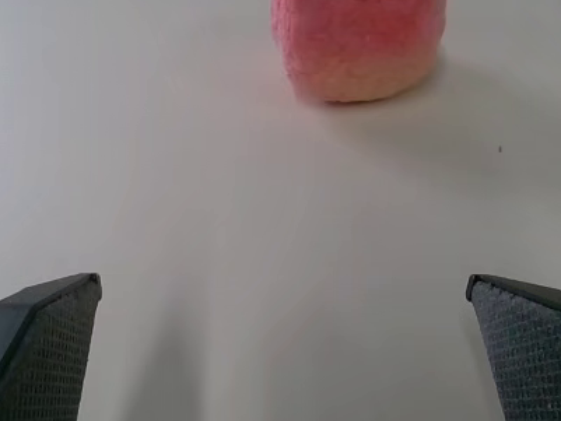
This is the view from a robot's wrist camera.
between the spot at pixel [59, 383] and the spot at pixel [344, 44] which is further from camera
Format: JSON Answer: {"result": "spot at pixel [344, 44]"}
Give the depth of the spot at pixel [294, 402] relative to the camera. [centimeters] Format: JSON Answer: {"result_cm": 12}
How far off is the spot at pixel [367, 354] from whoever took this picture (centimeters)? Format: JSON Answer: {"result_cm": 12}
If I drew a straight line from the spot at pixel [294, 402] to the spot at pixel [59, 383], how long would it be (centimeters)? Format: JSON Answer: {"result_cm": 5}
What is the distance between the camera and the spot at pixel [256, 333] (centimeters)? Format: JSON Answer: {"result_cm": 13}
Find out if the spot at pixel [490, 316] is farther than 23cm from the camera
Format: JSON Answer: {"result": false}
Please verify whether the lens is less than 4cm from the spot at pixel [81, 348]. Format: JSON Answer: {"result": false}
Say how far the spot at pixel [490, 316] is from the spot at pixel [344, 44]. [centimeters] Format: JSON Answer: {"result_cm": 12}
